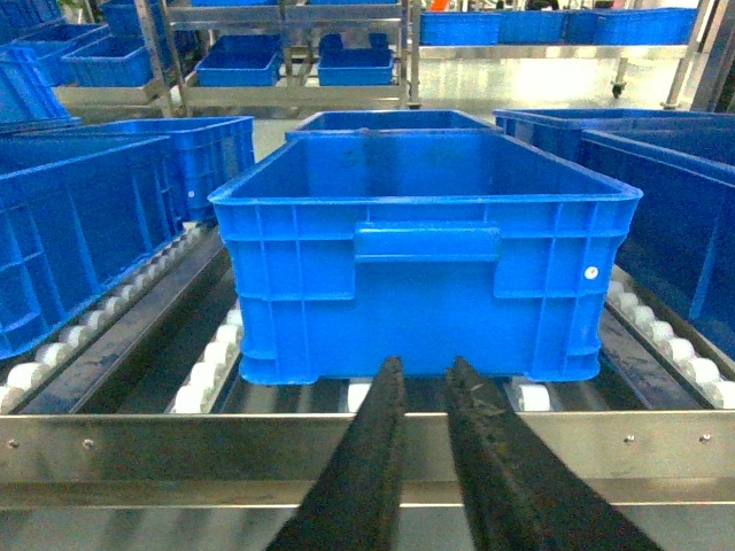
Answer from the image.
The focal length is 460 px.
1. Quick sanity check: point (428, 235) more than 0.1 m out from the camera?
Yes
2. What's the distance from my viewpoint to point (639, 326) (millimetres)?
508 mm
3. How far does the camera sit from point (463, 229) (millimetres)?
320 mm
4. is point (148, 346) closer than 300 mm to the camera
No
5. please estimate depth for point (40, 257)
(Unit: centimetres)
46.3 cm
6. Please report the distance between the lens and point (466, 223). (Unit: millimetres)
326 mm
